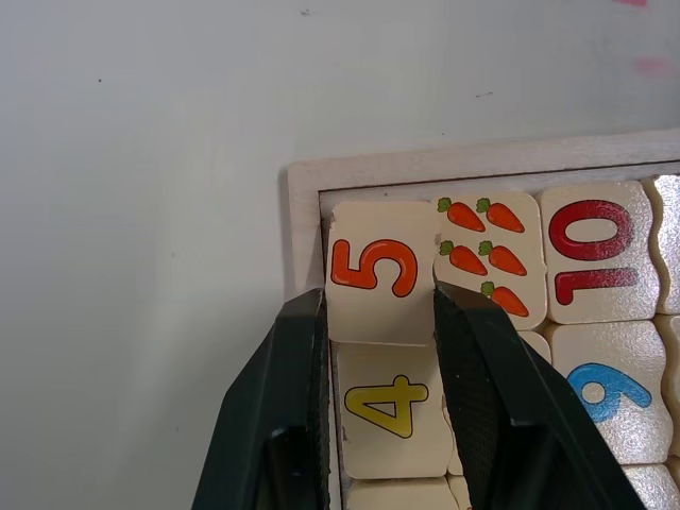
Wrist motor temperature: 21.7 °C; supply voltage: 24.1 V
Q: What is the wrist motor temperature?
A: 21.7 °C
Q: The carrot picture square at pixel (488, 255) is how far from the camera? Round it.
A: 11 centimetres
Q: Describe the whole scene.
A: A wooden tray of cream puzzle tiles sits on a pale, slightly marked surface. The tiles carry colourful numbers, and one has pictures of carrots. Two dark gripper fingers reach in from the bottom, on either side of the tiles at the tray's left edge.
Q: The surface at (606, 412) is less than 20 centimetres from camera, true? (Y/N)
A: Y
Q: I'm wondering how far the carrot picture square at pixel (488, 255) is from the surface at (537, 207). Round it.
A: 2 centimetres
Q: Tell me the distance between the camera and the surface at (537, 207). Round it.
A: 11 centimetres
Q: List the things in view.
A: A dark gripper, a wooden tray, cream tiles with numbers, a tile with carrots, and a pale surface.
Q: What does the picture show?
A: A dark two-fingered gripper is positioned around a tile in a wooden tray of number and picture puzzle pieces.
